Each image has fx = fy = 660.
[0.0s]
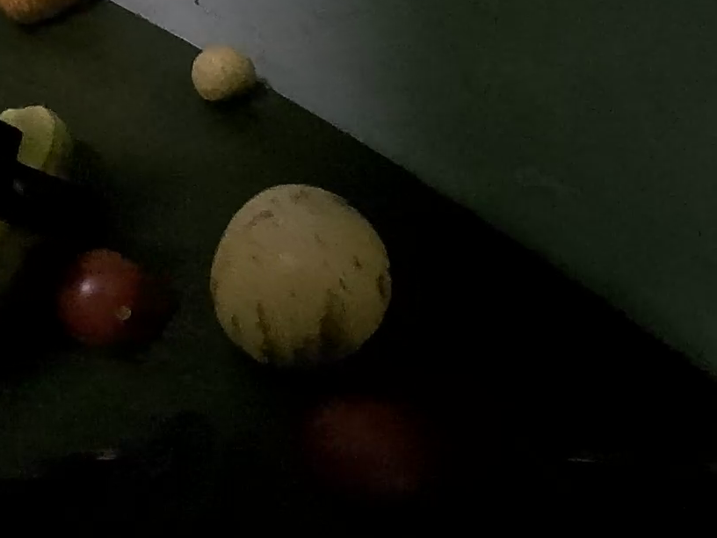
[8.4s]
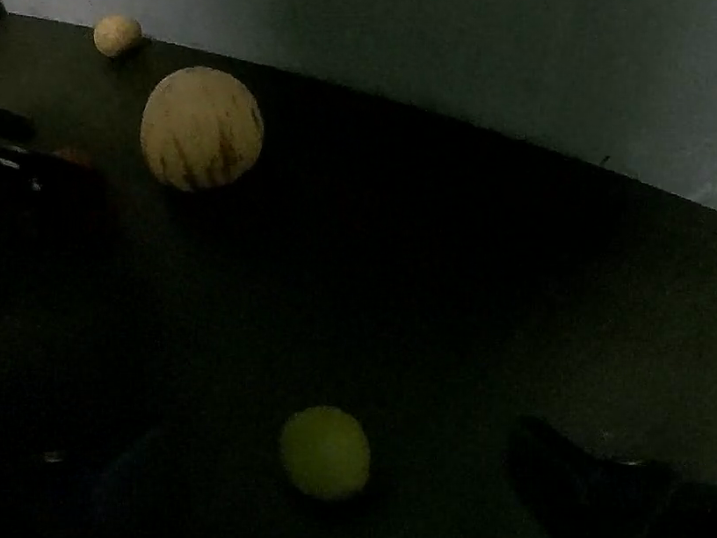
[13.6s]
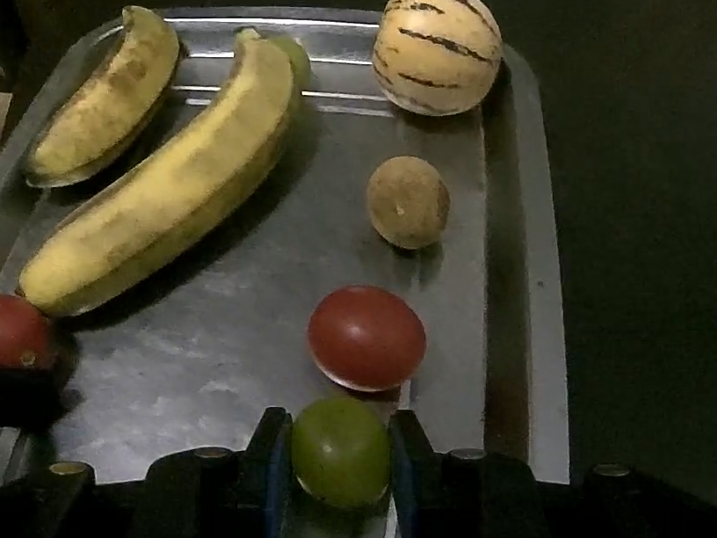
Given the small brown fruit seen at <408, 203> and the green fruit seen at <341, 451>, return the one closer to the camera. the green fruit
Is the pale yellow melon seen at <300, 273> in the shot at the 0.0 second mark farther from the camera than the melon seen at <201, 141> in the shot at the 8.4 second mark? no
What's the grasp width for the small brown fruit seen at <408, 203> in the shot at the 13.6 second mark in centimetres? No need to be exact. ~3 centimeters
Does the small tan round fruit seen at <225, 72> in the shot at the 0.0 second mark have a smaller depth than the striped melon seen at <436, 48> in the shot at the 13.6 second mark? no
